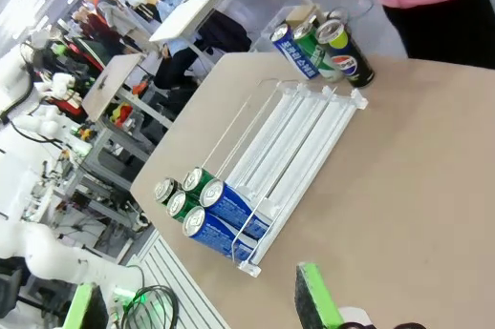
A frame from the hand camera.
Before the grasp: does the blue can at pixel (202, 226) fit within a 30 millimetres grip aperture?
no

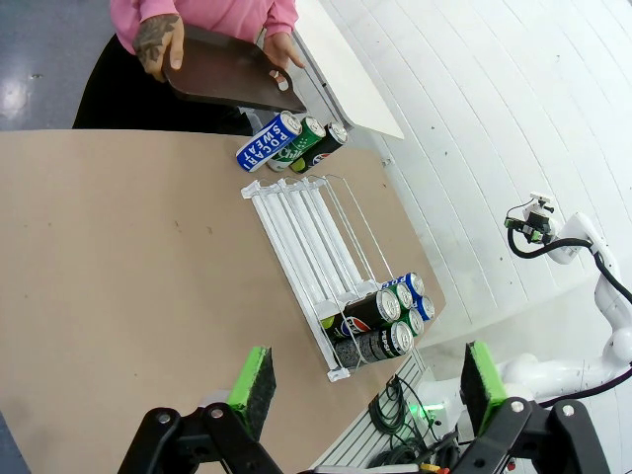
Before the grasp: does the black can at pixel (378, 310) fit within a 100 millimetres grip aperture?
yes

